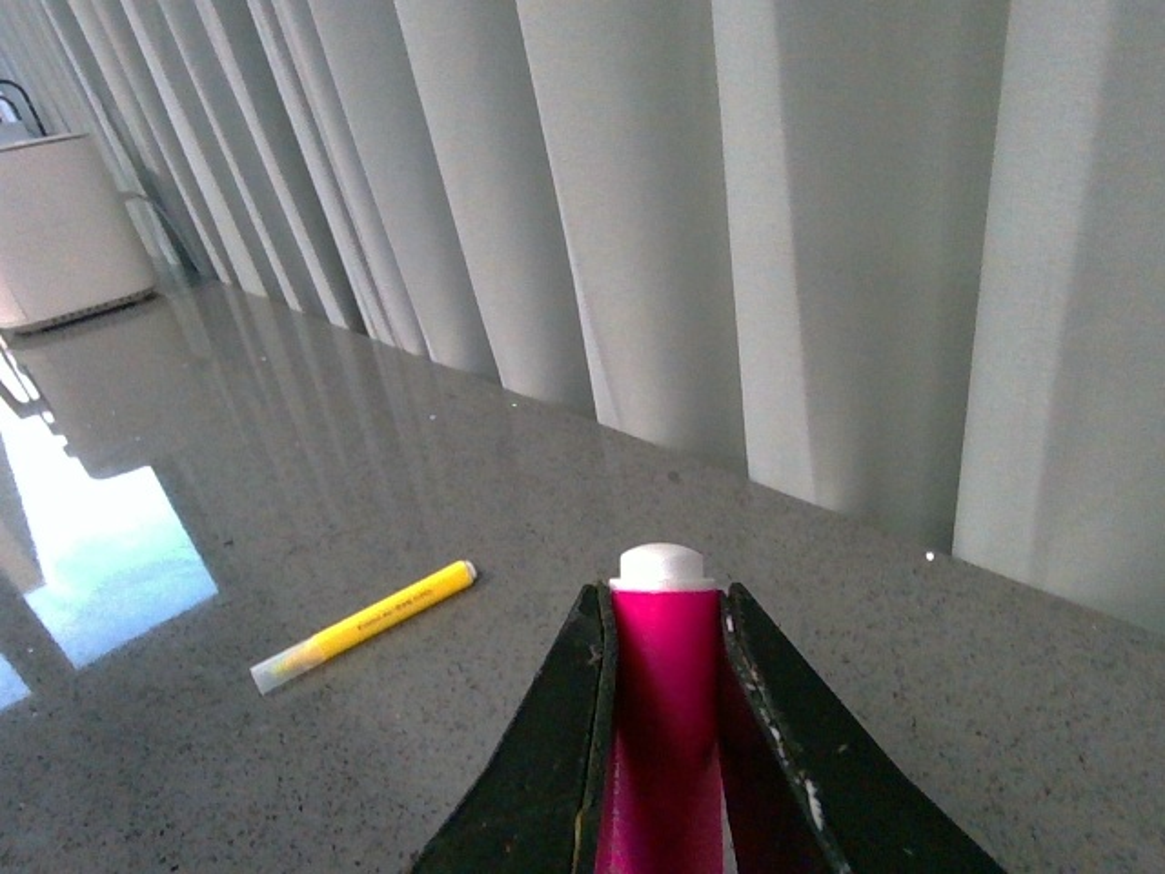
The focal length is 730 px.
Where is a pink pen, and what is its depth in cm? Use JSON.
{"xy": [661, 809], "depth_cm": 9.0}
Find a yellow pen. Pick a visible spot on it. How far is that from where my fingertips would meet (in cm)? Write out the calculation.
Where the fingertips would meet: at (640, 608), depth ≈ 10.0 cm
Yellow pen: at (324, 645), depth ≈ 41.0 cm
Ahead = object depth - fingertip depth = 41.0 - 10.0 = 31.0 cm
Right of the fingertips ≈ -15.4 cm
Down from the fingertips ≈ 9.1 cm
Straight-line distance = sqrt(ahead^2 + right^2 + down^2) = sqrt(31.0^2 + (-15.4)^2 + 9.1^2) = 35.8 cm
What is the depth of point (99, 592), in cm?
52.0
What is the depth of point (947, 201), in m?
0.352
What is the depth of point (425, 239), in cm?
68.5
